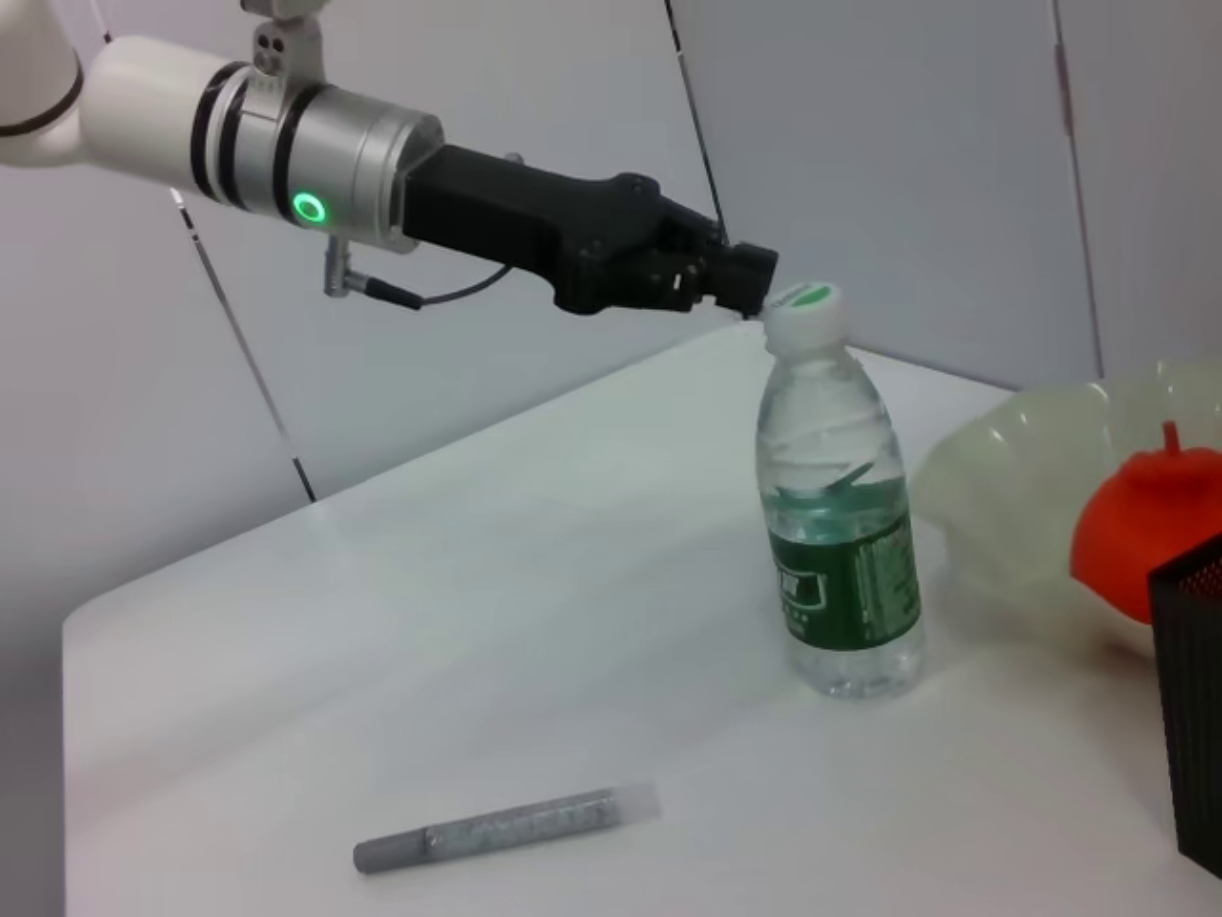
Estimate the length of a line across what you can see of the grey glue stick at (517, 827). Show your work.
Physical size ≈ 12.9 cm
Edge pixels: (354, 861), (655, 799)
Size in the image = √((655 - 354)² + (861 - 799)²) = 307 px
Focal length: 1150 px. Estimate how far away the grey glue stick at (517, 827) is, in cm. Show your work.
Distance = focal length · physical size / size in the image = 1150 · 12.9 / 307 = 48.3 cm
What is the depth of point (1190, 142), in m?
0.545
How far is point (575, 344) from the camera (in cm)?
97.0
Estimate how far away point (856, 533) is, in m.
0.472
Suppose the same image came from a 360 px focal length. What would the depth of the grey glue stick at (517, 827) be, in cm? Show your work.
Distance = focal length · physical size / size in the image = 360 · 12.9 / 307 = 15.1 cm
